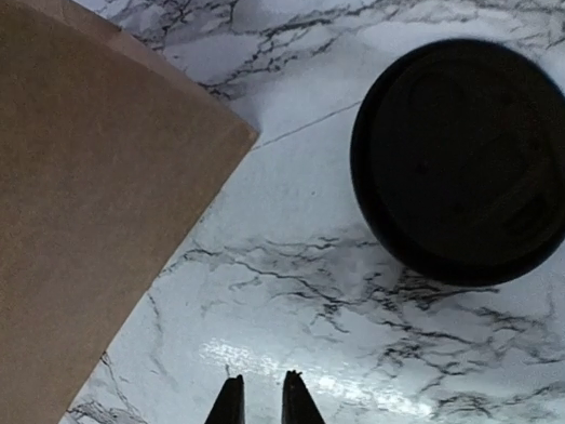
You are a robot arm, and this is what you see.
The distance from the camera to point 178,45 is 0.175 m.
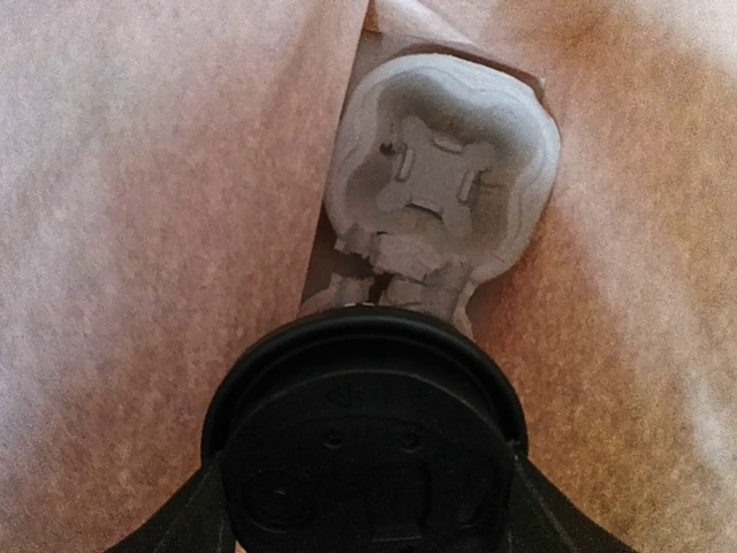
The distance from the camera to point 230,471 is 0.075 m.
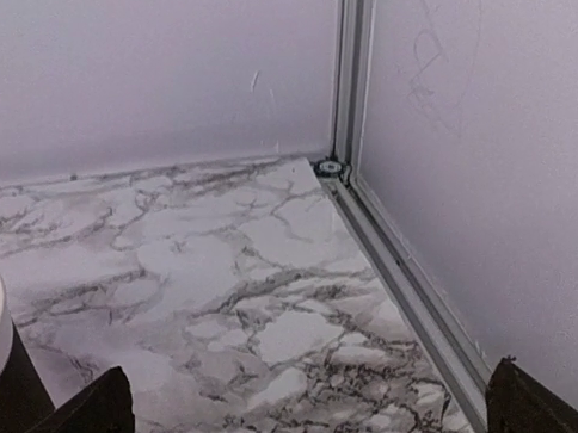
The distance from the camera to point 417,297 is 0.304 m.
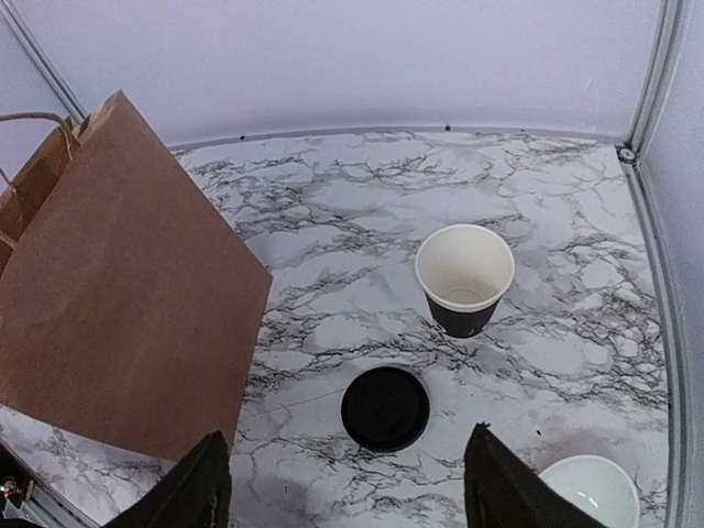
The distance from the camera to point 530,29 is 0.428 m.
